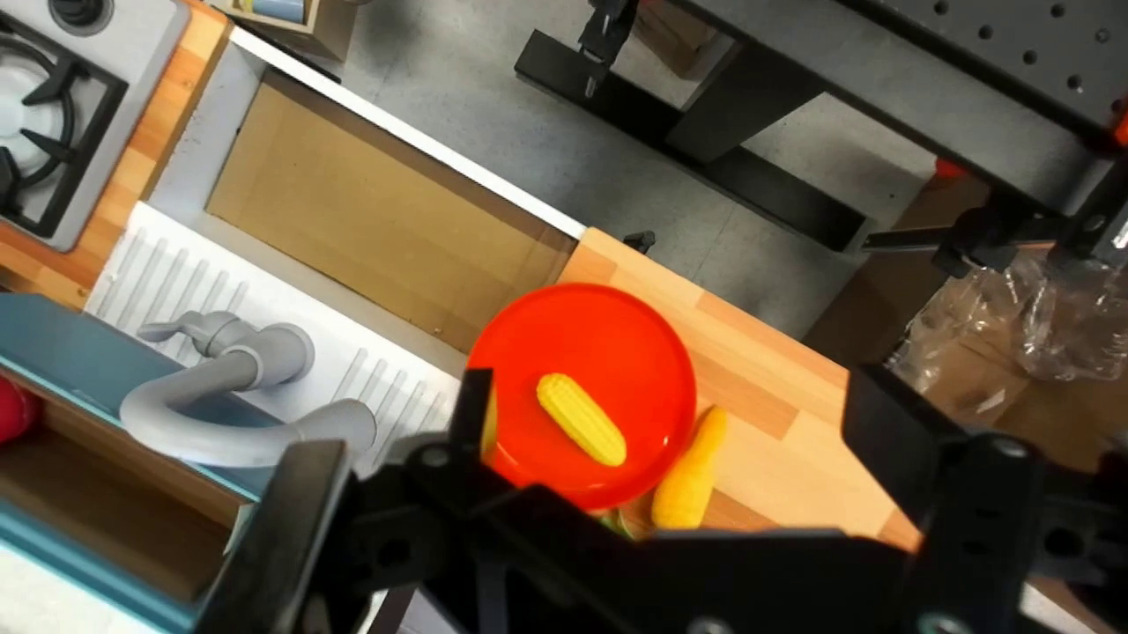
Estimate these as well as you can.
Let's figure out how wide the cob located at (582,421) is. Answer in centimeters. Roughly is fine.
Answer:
3 cm
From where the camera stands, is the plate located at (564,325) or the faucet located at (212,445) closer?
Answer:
the faucet
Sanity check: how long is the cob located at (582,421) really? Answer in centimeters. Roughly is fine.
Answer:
10 cm
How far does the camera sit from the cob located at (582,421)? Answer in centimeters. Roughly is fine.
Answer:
51 cm
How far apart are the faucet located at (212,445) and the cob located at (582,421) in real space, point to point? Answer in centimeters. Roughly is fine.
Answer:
26 cm
